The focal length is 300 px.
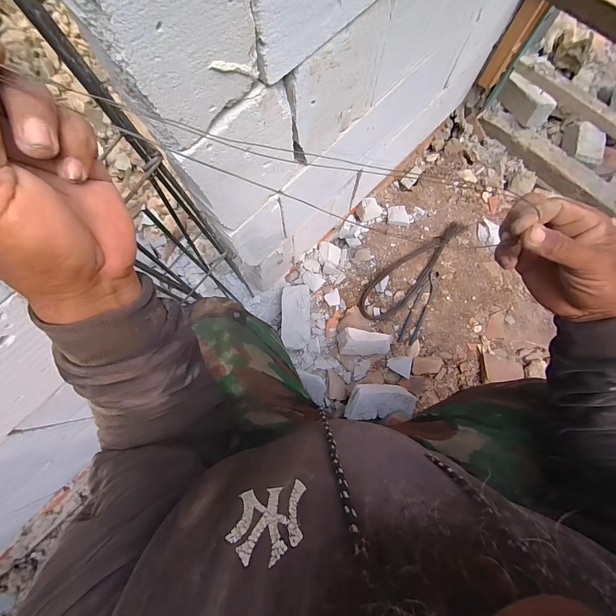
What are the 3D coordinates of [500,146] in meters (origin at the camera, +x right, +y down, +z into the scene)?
(0.694, -0.584, 1.092)

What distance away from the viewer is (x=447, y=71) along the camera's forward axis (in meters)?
0.768

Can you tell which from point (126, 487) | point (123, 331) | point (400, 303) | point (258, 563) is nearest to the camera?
point (258, 563)

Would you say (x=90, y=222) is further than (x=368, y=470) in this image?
No

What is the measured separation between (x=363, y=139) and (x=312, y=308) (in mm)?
484

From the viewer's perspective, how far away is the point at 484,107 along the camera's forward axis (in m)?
1.062

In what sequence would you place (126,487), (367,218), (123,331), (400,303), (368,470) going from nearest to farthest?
1. (123,331)
2. (126,487)
3. (368,470)
4. (400,303)
5. (367,218)

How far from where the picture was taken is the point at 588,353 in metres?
0.327

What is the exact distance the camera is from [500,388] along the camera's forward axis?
490mm

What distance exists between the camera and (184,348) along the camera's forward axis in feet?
0.934

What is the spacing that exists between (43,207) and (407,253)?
0.913 metres

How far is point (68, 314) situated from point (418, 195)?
1.087m

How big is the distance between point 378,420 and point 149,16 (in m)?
0.814

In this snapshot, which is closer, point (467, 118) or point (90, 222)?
point (90, 222)

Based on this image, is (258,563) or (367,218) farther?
(367,218)

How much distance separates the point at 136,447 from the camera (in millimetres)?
289

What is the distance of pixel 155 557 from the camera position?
175mm

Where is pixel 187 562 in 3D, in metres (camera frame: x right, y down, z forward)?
(-0.070, 0.147, 0.178)

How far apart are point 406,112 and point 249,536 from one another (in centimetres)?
87.5

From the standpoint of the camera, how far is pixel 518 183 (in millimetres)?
1027

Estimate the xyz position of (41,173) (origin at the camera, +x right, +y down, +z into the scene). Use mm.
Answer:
(-163, -82, 185)

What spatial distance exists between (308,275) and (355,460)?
28.95 inches

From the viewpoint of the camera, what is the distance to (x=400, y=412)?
79.9 centimetres
